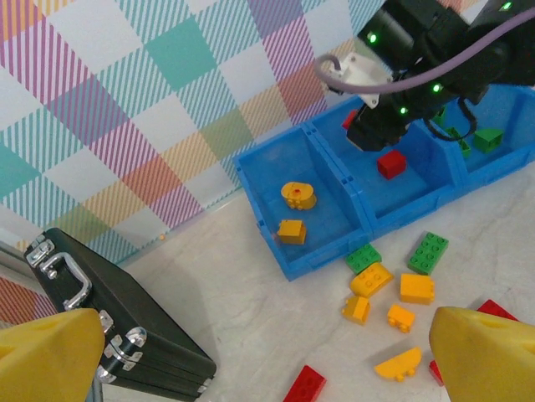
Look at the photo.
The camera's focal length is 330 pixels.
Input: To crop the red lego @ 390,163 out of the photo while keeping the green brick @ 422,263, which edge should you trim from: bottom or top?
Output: top
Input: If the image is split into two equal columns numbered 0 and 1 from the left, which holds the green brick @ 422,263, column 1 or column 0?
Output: column 1
